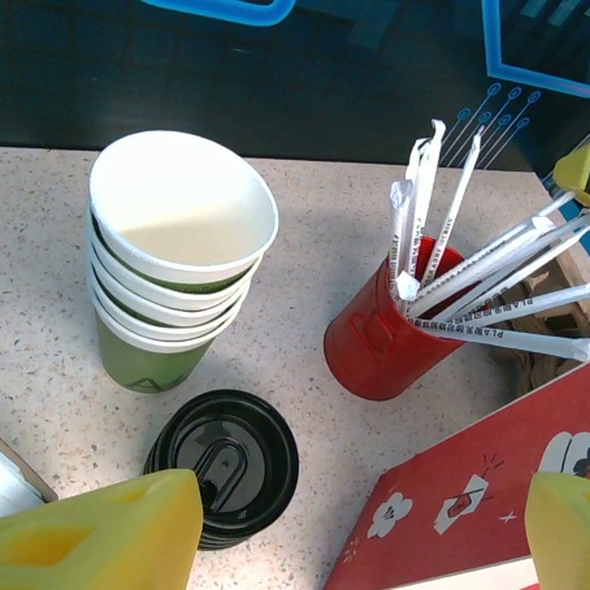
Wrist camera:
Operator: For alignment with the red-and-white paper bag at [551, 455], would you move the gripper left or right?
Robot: Right.
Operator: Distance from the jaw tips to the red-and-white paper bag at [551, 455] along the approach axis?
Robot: 11.5 cm along the approach axis.
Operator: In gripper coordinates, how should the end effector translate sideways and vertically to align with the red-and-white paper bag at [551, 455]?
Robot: You'd move 8.9 cm right and 9.6 cm down.
